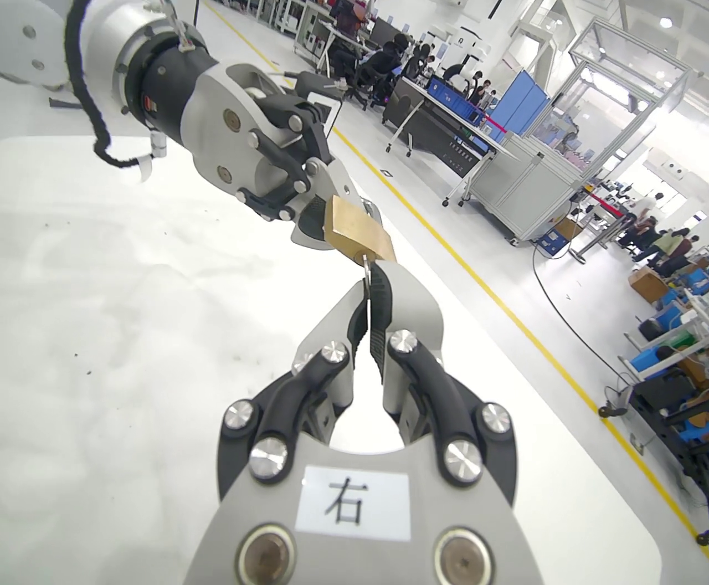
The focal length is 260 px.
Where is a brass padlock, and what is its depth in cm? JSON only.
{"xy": [353, 232], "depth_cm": 14.9}
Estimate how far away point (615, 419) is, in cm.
166.3
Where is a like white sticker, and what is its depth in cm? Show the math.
Location: (355, 512)
Edges: (300, 499), (410, 508)
Apparent span = √((410 - 300)² + (508 - 499)²) = 110 px
True span ≈ 2.4 cm
Depth = focal length · true span / apparent span = 260 · 2.4 / 110 = 5.7 cm
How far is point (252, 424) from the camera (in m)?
0.07
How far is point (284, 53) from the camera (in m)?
3.97
